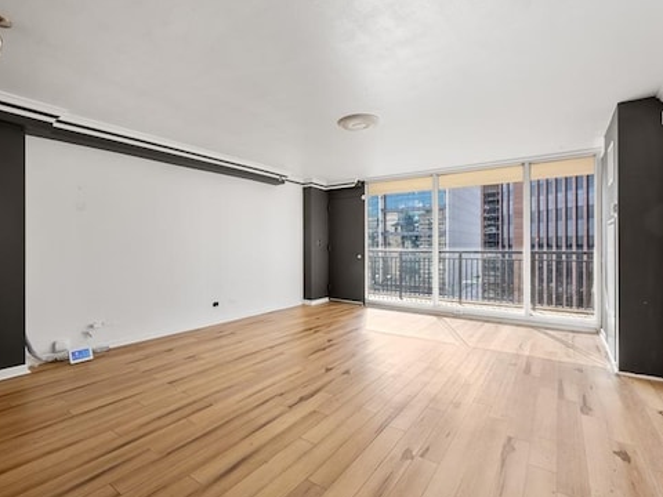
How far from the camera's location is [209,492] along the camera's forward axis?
5.40 ft

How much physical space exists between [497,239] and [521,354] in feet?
8.52

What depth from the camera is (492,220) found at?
6.04 meters

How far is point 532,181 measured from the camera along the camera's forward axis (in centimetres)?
547

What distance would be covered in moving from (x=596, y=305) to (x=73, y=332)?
6.64 meters

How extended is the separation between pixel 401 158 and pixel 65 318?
474 cm

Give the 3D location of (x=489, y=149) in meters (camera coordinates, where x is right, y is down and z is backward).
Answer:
(2.15, -1.36, -4.87)

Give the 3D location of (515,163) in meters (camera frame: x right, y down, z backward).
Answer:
(2.82, -1.32, -5.51)

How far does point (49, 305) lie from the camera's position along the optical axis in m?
3.33

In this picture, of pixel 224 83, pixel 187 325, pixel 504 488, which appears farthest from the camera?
pixel 187 325

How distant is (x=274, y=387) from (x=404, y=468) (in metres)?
1.34

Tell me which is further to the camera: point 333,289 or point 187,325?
point 333,289

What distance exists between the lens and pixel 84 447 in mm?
1961

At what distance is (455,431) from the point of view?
2.29m

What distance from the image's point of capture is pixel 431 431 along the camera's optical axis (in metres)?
2.28

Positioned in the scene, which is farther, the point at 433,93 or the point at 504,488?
the point at 433,93

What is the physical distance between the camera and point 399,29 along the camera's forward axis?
207 cm

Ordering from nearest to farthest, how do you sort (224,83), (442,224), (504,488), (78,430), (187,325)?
1. (504,488)
2. (78,430)
3. (224,83)
4. (187,325)
5. (442,224)

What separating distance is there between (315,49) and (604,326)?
4962 millimetres

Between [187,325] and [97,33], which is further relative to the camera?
[187,325]

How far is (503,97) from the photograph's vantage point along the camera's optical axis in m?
3.12

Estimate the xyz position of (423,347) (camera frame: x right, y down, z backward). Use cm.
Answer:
(106, 116, -413)

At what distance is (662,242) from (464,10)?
274 cm
